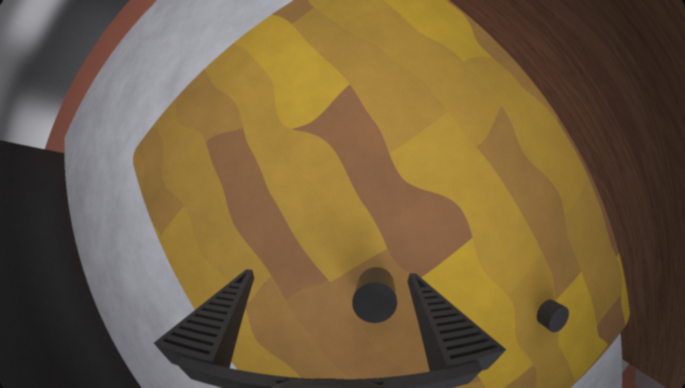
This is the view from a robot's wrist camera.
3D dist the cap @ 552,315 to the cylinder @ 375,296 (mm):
154
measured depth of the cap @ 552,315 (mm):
125
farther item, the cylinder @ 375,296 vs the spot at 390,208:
spot at 390,208
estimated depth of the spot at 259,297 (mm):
184
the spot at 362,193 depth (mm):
176
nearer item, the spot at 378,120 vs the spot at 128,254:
spot at 378,120
